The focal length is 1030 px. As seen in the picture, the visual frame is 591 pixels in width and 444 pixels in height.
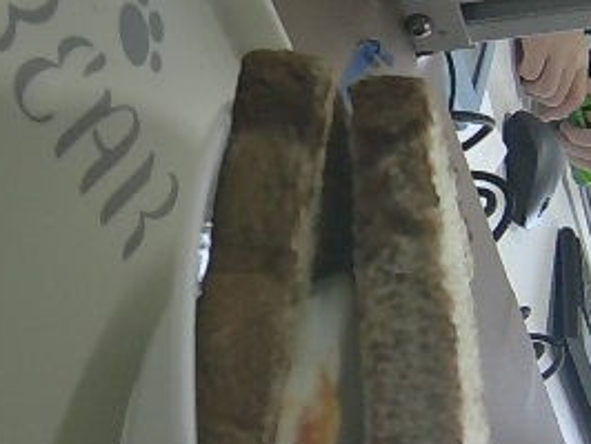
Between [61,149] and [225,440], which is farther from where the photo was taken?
[61,149]

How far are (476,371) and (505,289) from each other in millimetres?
376

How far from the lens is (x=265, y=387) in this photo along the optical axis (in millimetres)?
157

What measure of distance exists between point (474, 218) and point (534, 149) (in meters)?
0.531

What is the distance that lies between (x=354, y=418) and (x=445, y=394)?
0.049 feet

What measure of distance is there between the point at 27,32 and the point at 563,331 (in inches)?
38.75

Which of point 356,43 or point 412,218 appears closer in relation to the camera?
point 412,218

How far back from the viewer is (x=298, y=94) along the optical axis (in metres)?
0.180

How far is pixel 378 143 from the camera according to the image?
0.178 meters

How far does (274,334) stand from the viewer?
16.1cm

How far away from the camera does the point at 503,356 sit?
51.8cm

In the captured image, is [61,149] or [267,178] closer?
[267,178]

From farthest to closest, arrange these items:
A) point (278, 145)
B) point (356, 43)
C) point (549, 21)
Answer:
point (549, 21), point (356, 43), point (278, 145)

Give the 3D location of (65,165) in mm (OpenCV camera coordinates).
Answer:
(-47, -11, 207)

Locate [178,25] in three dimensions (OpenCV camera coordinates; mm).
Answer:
(-28, -48, 250)

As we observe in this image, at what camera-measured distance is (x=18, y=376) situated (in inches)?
7.57

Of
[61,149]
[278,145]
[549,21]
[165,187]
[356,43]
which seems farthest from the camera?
[549,21]

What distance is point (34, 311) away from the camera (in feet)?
0.646

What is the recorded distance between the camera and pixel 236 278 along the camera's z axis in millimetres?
165

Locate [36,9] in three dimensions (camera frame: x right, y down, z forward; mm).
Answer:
(-51, -42, 200)

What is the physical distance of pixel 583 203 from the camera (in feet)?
4.138

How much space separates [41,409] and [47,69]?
67mm

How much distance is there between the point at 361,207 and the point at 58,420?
7.7 centimetres
